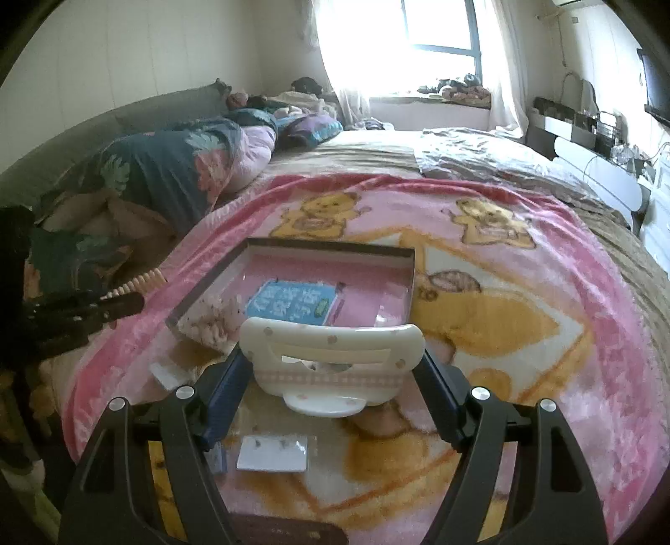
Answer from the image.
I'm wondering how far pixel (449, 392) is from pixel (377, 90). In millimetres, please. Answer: 3070 mm
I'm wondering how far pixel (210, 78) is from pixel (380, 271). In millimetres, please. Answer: 2376 mm
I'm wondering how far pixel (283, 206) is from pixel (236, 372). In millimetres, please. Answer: 580 mm
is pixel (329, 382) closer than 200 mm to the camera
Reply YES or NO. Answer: YES
